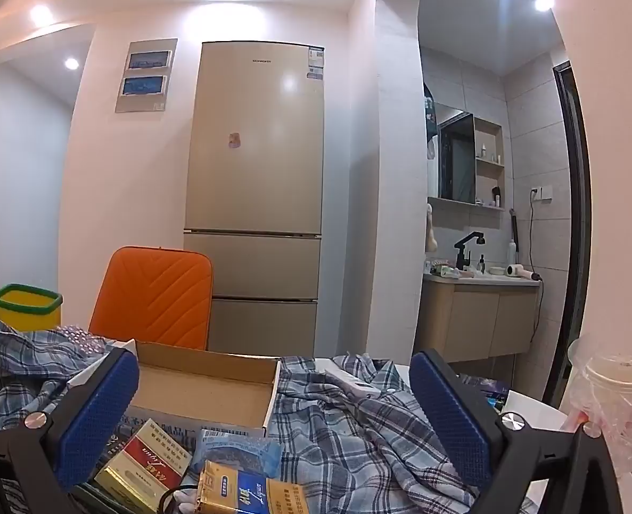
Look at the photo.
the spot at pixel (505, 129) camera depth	197 centimeters
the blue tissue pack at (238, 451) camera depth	25 centimeters
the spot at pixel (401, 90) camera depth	136 centimeters
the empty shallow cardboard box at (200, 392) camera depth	41 centimeters
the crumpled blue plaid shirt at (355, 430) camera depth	35 centimeters
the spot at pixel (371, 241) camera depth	143 centimeters
